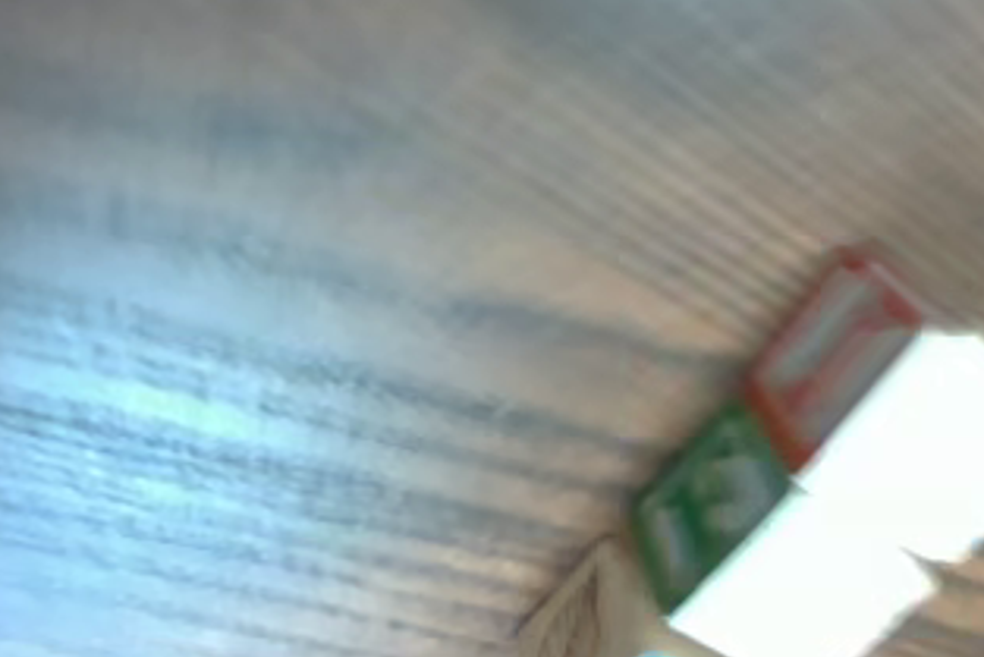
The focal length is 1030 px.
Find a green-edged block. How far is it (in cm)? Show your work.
Position in the image: (715, 495)
Edges: (645, 566), (766, 438)
Apparent span = √((766 − 645)² + (566 − 438)²) = 176 px
True span ≈ 2.9 cm
Distance = focal length × true span / apparent span = 1030 × 2.9 / 176 = 17.0 cm
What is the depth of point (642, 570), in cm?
16.6
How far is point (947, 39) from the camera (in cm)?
15.0
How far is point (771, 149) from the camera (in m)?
0.152
